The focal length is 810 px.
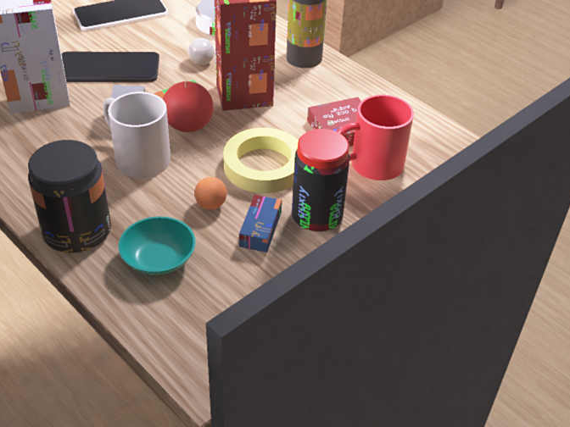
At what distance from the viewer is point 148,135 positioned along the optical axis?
42.04 inches

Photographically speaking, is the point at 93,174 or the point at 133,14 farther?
the point at 133,14

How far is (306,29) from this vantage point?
126.7cm

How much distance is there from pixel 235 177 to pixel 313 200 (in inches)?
5.62

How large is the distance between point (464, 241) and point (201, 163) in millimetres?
399

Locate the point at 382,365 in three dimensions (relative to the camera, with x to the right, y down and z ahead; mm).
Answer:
(115, 181, 965)

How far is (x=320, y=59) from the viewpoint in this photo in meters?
1.32

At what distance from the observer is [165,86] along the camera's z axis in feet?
4.16

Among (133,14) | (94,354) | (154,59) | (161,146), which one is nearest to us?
(161,146)

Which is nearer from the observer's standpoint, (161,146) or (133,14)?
(161,146)

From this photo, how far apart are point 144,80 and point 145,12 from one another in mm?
199

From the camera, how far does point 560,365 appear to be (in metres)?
1.79

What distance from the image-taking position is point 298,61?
1.31 meters

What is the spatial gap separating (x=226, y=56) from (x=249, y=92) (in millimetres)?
75

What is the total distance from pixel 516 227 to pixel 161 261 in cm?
45.1

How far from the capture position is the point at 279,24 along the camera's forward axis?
1.41 meters

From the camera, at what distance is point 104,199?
99.3cm

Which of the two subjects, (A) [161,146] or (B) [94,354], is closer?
(A) [161,146]

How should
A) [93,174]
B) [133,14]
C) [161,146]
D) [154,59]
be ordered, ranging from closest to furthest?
[93,174] → [161,146] → [154,59] → [133,14]

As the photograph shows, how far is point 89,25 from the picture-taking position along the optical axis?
4.501ft

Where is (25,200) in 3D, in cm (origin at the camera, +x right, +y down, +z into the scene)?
(-34.3, -1.7, 107.6)

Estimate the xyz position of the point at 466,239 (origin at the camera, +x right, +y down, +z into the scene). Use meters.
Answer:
(0.208, 0.030, 0.932)

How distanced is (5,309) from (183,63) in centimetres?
85.3
